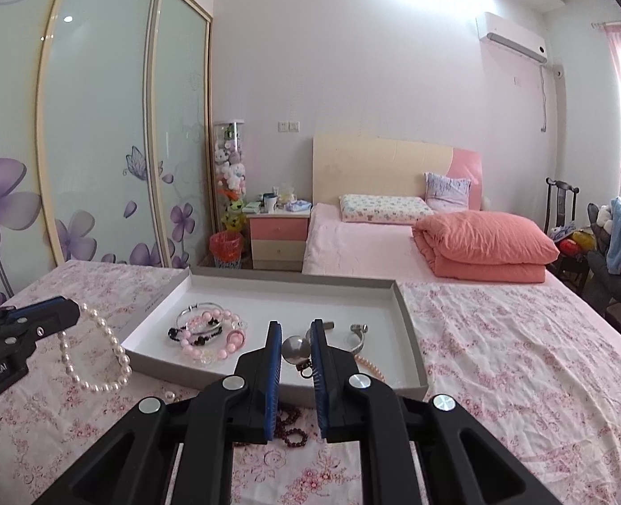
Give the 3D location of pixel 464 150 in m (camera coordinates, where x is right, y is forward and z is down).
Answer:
(1.352, 2.018, -0.890)

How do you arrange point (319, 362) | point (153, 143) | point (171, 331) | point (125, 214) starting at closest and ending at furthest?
point (319, 362) < point (171, 331) < point (125, 214) < point (153, 143)

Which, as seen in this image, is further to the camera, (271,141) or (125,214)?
(271,141)

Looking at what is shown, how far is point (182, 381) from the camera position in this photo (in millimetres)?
231

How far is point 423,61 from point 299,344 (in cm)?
259.2

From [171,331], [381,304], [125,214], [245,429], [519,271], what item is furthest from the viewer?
[125,214]

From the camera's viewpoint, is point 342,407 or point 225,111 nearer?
point 342,407

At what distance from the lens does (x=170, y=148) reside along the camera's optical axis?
5.163 ft

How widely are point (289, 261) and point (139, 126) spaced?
1.448m

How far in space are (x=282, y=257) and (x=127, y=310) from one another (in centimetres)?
177.3

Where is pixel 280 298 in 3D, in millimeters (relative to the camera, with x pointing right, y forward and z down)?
(-43, 401, 67)

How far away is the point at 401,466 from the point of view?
0.149 ft

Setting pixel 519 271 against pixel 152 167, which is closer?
pixel 519 271

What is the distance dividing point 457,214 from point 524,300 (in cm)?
100.4

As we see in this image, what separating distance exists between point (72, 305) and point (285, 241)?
1.944 m

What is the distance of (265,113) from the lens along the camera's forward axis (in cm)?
207.6

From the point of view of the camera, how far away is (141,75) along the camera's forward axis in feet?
3.709

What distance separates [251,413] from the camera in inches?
2.67

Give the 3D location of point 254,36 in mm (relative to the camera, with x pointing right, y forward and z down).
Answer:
(-453, 1809, -1881)

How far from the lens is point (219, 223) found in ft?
7.745

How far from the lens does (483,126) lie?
196.3 centimetres

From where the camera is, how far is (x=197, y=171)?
2.005 metres

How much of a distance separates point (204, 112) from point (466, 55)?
2423 millimetres
